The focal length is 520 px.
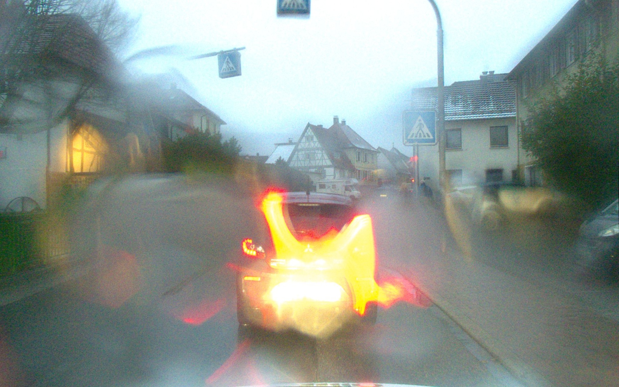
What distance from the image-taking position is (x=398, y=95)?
1232 cm

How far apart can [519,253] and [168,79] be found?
14.9m

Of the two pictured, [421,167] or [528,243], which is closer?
[528,243]

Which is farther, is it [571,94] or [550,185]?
[550,185]

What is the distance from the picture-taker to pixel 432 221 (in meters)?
21.2

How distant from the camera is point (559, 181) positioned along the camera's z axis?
14.5 m

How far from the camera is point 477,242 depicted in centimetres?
1396

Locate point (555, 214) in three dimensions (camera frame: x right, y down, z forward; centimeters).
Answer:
(763, 75, 1653)

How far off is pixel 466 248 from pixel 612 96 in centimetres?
535

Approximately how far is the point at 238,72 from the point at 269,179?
18.5 meters

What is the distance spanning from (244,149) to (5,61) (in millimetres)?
20263

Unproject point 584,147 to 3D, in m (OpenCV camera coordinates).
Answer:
(7.40, -1.11, 14.26)

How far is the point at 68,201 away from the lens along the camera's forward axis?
24.3 metres

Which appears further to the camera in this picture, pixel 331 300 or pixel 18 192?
pixel 18 192

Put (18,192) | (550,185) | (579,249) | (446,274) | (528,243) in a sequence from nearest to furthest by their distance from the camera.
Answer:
(579,249) → (446,274) → (528,243) → (550,185) → (18,192)

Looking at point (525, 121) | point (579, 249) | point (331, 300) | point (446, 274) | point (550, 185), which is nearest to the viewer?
point (331, 300)

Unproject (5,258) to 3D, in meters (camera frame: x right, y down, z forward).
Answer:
(-5.15, 1.07, 8.68)

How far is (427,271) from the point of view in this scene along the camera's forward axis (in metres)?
9.60

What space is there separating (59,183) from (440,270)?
19.8 meters

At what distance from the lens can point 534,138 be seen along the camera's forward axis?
15285mm

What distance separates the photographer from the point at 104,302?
7.12 m

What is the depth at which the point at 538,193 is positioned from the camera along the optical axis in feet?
54.6

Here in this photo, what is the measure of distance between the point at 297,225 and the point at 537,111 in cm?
1213
